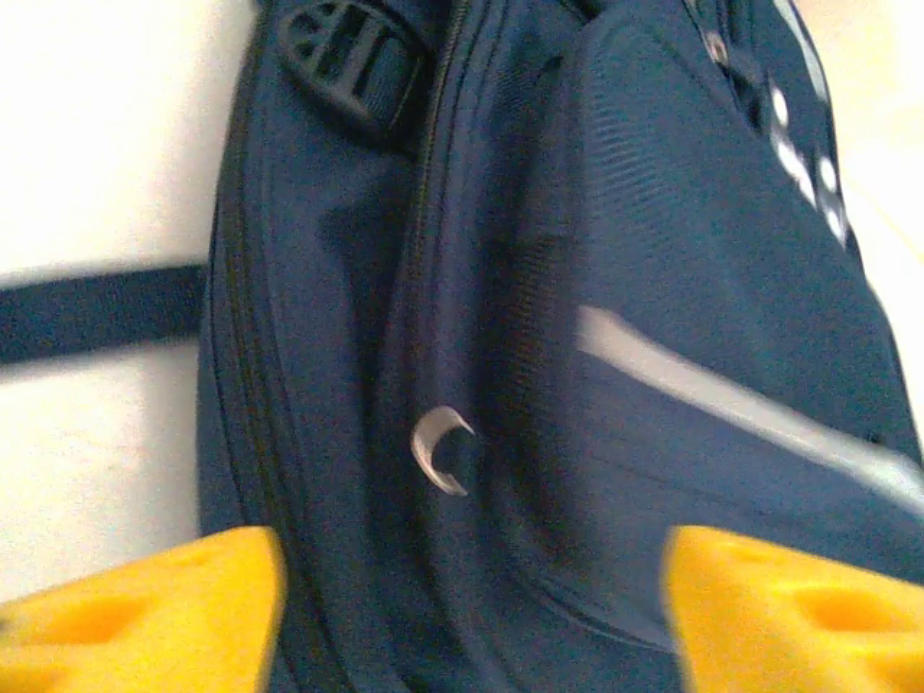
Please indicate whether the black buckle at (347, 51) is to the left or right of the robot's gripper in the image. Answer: left
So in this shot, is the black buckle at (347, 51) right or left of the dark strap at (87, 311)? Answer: right
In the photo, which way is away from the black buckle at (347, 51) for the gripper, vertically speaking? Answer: down
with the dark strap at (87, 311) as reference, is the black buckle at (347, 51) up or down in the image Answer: up
